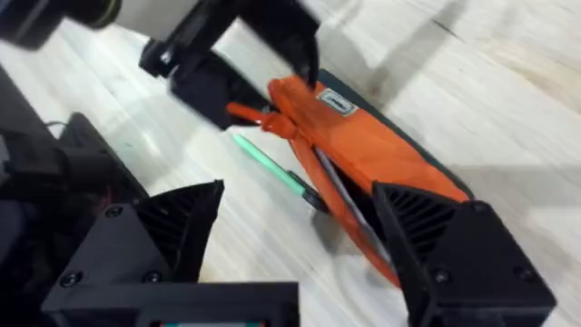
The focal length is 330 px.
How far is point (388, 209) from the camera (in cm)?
15.7
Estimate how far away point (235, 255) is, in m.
0.404
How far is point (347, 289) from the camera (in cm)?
35.1
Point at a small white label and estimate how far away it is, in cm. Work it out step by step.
Location: (329, 96)
Edges: (321, 91), (352, 113)
Size in pixels = sqrt((352 - 321)^2 + (113 - 91)^2) = 38 px
Real size ≈ 3.7 cm
Depth = focal length * real size / size in pixels = 330 * 3.7 / 38 = 32.1 cm
